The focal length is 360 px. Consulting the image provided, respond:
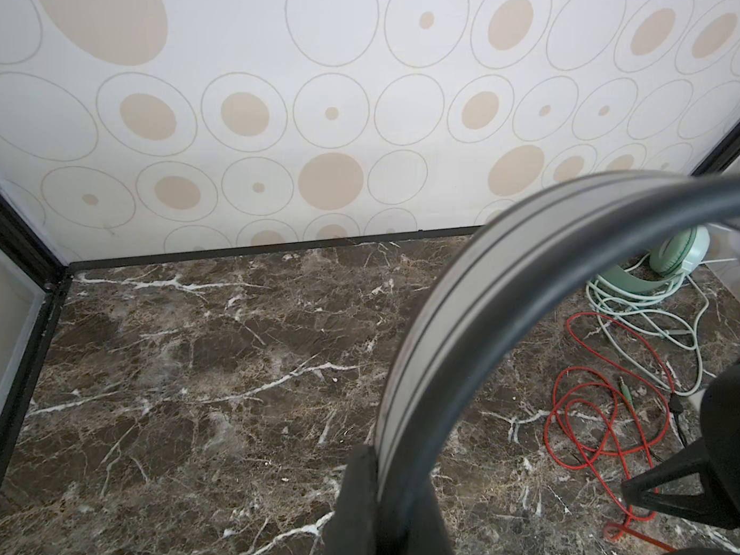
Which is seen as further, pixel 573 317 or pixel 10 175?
pixel 573 317

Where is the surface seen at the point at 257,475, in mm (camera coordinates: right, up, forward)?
(-128, -210, 425)

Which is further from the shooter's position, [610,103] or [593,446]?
[610,103]

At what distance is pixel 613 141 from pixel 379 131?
43.4 cm

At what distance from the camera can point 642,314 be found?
1.876 feet

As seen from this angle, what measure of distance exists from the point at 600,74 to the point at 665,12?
0.308ft

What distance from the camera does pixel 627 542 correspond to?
0.414 meters

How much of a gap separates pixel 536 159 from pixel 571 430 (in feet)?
1.351

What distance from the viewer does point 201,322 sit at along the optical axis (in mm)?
522

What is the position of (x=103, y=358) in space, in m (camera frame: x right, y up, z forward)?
(-0.345, -0.097, 0.483)

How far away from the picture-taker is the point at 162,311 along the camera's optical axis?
527 mm

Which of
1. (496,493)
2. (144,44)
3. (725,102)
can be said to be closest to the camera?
(144,44)

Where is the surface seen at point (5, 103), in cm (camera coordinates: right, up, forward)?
(-39.7, 17.8, 39.9)

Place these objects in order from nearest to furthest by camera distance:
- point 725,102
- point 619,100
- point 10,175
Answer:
1. point 10,175
2. point 619,100
3. point 725,102

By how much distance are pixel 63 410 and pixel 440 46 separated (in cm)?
61.7

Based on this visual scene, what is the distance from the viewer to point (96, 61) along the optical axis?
1.260 feet

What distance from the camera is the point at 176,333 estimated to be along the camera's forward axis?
1.673 ft

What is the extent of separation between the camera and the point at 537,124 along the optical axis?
55.8 centimetres

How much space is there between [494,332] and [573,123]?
64.9 cm

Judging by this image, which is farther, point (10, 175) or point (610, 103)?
point (610, 103)

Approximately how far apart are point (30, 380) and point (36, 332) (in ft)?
0.334

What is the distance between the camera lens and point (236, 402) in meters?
0.466

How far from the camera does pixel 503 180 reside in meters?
0.642
